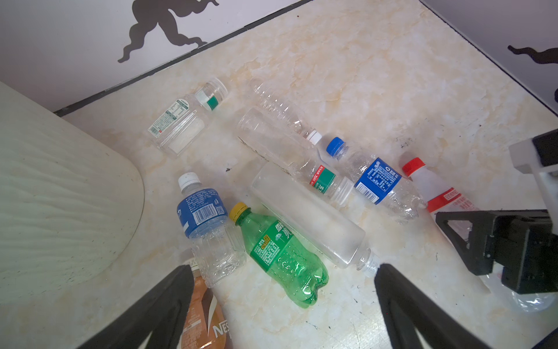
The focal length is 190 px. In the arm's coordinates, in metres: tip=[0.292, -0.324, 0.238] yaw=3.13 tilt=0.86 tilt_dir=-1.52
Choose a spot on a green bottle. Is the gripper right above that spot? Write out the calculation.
Green bottle: at (289, 263)
Where the gripper would land: (290, 261)
Error right in the picture ≈ -0.001 m
Error up in the picture ≈ -0.002 m
Picture right, in the arm's axes = (cos(yaw), sin(yaw)) = (cos(3.13), sin(3.13)) = (-1.000, 0.012)
Picture up, in the arm's axes = (-sin(yaw), cos(yaw)) = (-0.012, -1.000)
Move = error right * picture right + error up * picture up = -0.001 * (-1.000, 0.012) + (-0.002) * (-0.012, -1.000) = (0.001, 0.002) m
New position = tip + move = (0.292, -0.324) + (0.001, 0.002) = (0.293, -0.322) m
Distance to move = sqrt(0.001^2 + 0.002^2) = 0.002 m
Lined up (within 0.02 m)? 0.002 < 0.02, so yes
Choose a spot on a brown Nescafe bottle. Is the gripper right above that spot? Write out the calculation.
Brown Nescafe bottle: at (206, 326)
Where the gripper would land: (290, 261)
Error right in the picture ≈ -0.106 m
Error up in the picture ≈ -0.068 m
Picture right, in the arm's axes = (cos(yaw), sin(yaw)) = (cos(3.13), sin(3.13)) = (-1.000, 0.012)
Picture up, in the arm's axes = (-sin(yaw), cos(yaw)) = (-0.012, -1.000)
Move = error right * picture right + error up * picture up = -0.106 * (-1.000, 0.012) + (-0.068) * (-0.012, -1.000) = (0.107, 0.067) m
New position = tip + move = (0.292, -0.324) + (0.107, 0.067) = (0.399, -0.257) m
Distance to move = sqrt(0.107^2 + 0.067^2) = 0.126 m
Lined up (within 0.02 m)? 0.126 >= 0.02, so no
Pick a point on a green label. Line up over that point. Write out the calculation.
Green label: at (276, 236)
Where the gripper would land: (290, 261)
Error right in the picture ≈ -0.018 m
Error up in the picture ≈ 0.029 m
Picture right, in the arm's axes = (cos(yaw), sin(yaw)) = (cos(3.13), sin(3.13)) = (-1.000, 0.012)
Picture up, in the arm's axes = (-sin(yaw), cos(yaw)) = (-0.012, -1.000)
Move = error right * picture right + error up * picture up = -0.018 * (-1.000, 0.012) + 0.029 * (-0.012, -1.000) = (0.018, -0.029) m
New position = tip + move = (0.292, -0.324) + (0.018, -0.029) = (0.310, -0.353) m
Distance to move = sqrt(0.018^2 + (-0.029)^2) = 0.034 m
Already lined up (within 0.02 m)? 0.034 >= 0.02, so no
